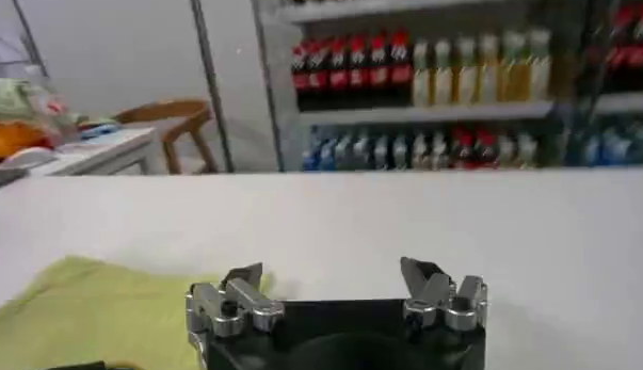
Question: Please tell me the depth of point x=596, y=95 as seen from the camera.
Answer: around 98.9 cm

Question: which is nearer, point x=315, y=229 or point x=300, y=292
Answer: point x=300, y=292

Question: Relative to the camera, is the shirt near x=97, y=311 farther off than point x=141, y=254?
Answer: no

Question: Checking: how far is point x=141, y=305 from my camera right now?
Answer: around 34.8 cm

